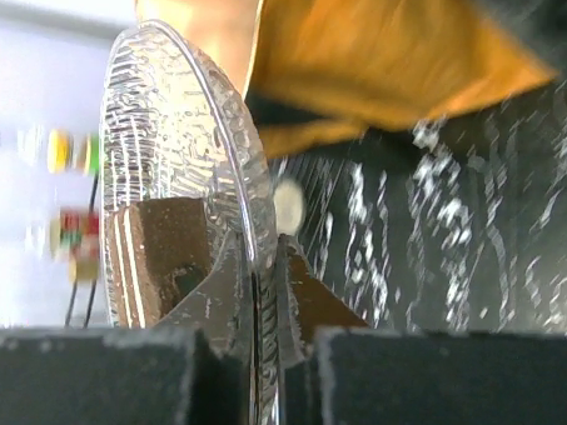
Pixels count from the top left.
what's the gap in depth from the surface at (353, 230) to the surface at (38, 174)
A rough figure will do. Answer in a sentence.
The camera's distance to the surface at (38, 174) is greater than its distance to the surface at (353, 230) by 0.18 m.
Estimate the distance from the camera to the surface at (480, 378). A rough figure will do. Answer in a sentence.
Relative to the camera, the surface at (480, 378) sits at a depth of 0.03 m.
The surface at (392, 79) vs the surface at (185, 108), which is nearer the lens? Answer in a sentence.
For the surface at (392, 79) versus the surface at (185, 108), closer to the camera is the surface at (185, 108).
